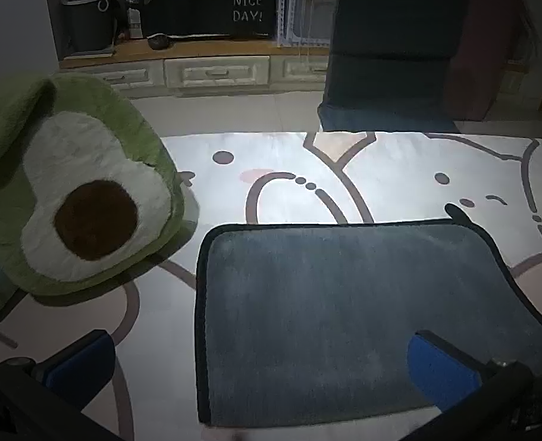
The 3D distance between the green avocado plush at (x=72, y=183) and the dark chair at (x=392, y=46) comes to 101.9cm.
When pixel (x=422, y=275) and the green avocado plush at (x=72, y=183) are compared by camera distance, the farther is pixel (x=422, y=275).
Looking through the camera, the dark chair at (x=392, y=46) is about 110.5cm away.
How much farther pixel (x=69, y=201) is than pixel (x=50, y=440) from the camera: 25.9cm.
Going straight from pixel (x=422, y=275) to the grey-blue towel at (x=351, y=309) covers 8.1cm.
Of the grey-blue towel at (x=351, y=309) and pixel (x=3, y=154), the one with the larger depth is the grey-blue towel at (x=351, y=309).
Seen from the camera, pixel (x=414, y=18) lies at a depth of 104.9cm.
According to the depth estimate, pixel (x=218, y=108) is 201.2cm from the camera.
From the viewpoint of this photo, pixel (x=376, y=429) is 29.8cm away.
